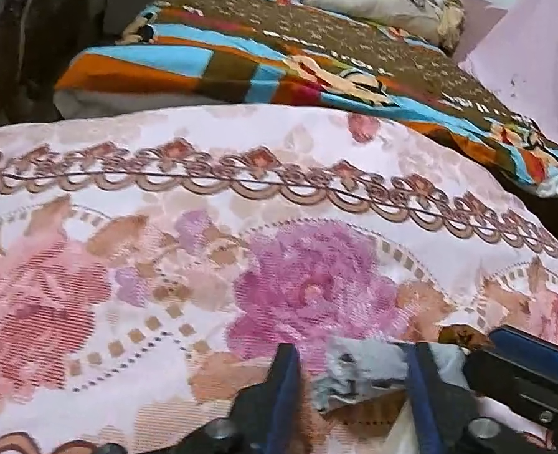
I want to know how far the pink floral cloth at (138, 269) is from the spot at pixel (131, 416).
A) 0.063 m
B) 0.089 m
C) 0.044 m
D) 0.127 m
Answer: A
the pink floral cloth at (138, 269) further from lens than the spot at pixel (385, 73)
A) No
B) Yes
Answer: A
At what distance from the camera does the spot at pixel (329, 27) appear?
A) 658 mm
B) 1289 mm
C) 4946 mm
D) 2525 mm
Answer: B
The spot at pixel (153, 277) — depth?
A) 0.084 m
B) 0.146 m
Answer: B
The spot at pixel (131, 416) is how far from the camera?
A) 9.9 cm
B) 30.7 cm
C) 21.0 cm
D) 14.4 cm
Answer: A
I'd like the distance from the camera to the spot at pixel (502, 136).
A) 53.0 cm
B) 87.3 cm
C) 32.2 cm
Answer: B
